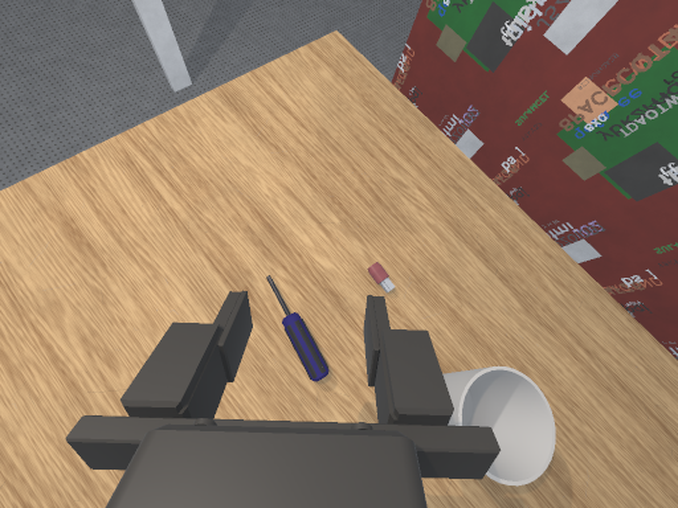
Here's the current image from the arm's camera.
For this image, determine the depth of the plug @ (x=380, y=277). I need it in centimeters.
35.8 cm
Need to know how much deeper the spot at (x=36, y=151) is than the spot at (x=208, y=298). I need it in centimeters.
92.1 cm
Which is nearer in depth, the spot at (x=466, y=99) or the spot at (x=154, y=232)?
the spot at (x=154, y=232)
